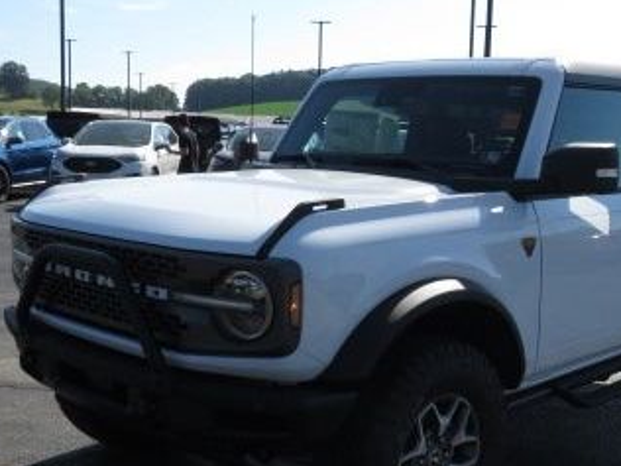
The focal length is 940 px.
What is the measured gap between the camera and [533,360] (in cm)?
405

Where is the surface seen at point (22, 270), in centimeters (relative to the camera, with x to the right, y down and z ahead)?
(-125, 17, 415)

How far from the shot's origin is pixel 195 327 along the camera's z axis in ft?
10.6

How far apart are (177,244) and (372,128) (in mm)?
1729

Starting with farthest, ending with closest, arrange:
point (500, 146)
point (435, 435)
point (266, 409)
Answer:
point (500, 146) > point (435, 435) > point (266, 409)

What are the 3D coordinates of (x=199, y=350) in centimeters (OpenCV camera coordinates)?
(-38, 41, 324)

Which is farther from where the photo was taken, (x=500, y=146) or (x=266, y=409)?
(x=500, y=146)

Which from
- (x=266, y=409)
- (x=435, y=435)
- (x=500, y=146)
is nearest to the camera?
(x=266, y=409)

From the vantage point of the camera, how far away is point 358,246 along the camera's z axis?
3.27 metres

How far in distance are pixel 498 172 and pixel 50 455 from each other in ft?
8.86

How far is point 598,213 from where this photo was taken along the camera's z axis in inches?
173

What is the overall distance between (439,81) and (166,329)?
6.54ft

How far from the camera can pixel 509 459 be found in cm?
490

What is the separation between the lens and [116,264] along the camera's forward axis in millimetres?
3389

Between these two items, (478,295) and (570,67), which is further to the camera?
(570,67)

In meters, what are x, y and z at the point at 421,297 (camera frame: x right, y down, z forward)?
(0.40, 0.23, 3.34)

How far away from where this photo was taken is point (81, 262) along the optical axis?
3547 mm

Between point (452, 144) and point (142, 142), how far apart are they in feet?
46.8

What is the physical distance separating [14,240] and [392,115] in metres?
1.86

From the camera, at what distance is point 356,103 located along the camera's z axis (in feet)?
16.1

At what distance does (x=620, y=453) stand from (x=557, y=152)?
6.62 ft

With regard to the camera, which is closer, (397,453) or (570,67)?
(397,453)

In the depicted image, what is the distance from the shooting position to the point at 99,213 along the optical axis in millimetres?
3677
